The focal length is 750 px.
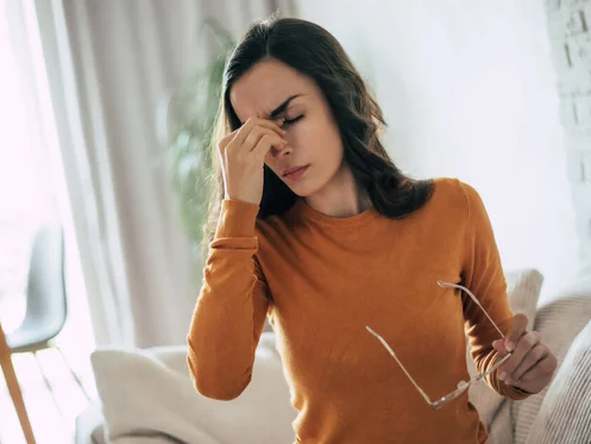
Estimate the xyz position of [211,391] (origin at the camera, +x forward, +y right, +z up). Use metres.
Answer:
(1.10, -0.12, -0.25)

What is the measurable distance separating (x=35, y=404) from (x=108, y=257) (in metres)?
1.31

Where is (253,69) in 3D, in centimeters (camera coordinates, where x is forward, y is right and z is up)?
(117, -7, 24)

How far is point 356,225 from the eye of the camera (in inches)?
47.3

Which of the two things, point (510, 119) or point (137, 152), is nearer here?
point (510, 119)

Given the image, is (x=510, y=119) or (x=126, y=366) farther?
(x=510, y=119)

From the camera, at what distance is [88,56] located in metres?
3.53

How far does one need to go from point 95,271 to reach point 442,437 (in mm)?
2840

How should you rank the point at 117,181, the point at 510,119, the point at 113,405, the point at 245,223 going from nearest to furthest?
1. the point at 245,223
2. the point at 113,405
3. the point at 510,119
4. the point at 117,181

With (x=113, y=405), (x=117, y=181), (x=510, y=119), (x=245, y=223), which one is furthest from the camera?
(x=117, y=181)

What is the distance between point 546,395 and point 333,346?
1.66ft

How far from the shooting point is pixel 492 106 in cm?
231

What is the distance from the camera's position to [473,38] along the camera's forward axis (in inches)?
92.4

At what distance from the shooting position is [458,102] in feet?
8.18

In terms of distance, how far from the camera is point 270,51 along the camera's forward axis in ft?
3.87

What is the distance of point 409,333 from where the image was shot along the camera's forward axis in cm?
112

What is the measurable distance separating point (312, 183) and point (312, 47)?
0.73ft

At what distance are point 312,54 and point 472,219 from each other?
370 mm

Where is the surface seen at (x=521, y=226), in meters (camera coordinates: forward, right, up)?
(2.32, 0.70, -0.01)

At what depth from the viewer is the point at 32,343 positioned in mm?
3258

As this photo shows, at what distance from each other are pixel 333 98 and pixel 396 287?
319mm

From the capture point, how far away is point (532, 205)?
7.35 feet
